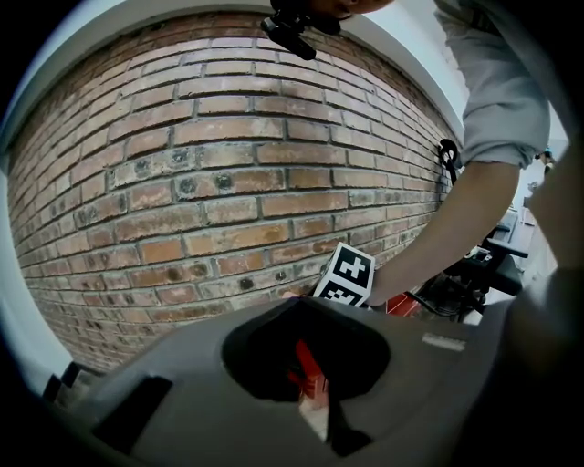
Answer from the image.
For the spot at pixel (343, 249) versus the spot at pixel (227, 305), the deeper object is the spot at pixel (227, 305).
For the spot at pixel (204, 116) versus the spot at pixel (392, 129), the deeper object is the spot at pixel (392, 129).
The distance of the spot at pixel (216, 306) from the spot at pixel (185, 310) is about 8.8 cm.
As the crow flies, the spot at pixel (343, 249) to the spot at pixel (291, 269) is 18.8 cm.
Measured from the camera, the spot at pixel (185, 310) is 27.5 cm away.
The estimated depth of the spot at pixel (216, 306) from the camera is 30.3 cm.
